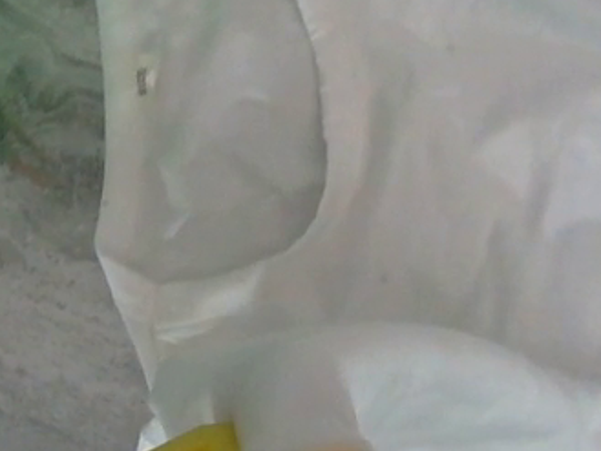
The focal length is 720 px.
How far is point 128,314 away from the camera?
11.85 inches

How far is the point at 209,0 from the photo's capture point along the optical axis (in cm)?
31.5

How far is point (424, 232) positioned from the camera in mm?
305

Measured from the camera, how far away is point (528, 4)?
315mm

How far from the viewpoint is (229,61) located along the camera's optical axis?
0.312m

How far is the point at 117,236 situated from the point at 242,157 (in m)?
0.063

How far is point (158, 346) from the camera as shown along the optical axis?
30.0cm

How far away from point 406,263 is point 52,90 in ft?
0.566

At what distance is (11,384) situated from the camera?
298 millimetres

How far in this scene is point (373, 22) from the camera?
314 mm

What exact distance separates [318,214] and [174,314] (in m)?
0.074

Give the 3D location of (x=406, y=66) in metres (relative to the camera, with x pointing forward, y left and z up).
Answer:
(0.313, -0.045, 0.069)

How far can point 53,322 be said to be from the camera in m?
0.300

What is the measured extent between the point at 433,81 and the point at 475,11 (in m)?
0.036

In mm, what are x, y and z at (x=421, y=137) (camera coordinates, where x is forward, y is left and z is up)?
(309, -51, 37)

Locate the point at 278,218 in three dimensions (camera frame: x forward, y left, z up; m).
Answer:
(0.305, 0.010, 0.003)

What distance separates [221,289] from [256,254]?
0.068 ft

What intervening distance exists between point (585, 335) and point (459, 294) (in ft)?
0.171
